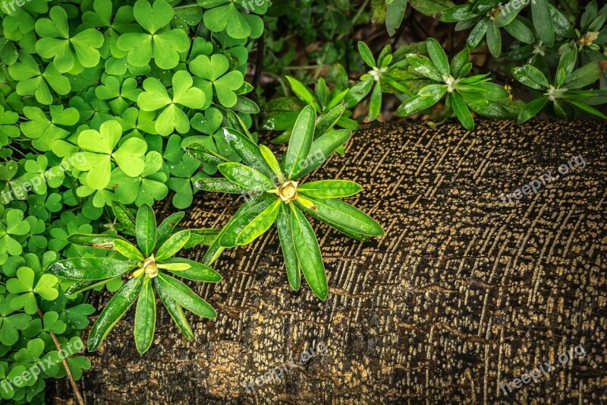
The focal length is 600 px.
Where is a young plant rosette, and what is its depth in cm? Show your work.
Location: (287, 197)
Edges: (224, 135), (366, 240)
Apparent size = √((366 − 224)² + (240 − 135)²) = 177 px
Physical size ≈ 12.8 cm
Distance = focal length × physical size ÷ apparent size = 600 × 12.8 ÷ 177 = 43.4 cm
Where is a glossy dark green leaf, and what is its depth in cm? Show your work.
Location: (308, 253)
Edges: (292, 204), (323, 300)
Apparent size = √((323 − 292)² + (300 − 204)²) = 101 px
Physical size ≈ 7.1 cm
Distance = focal length × physical size ÷ apparent size = 600 × 7.1 ÷ 101 = 42.2 cm
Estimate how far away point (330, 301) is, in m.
0.435
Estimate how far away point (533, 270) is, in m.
0.397
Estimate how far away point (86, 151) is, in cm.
49.1
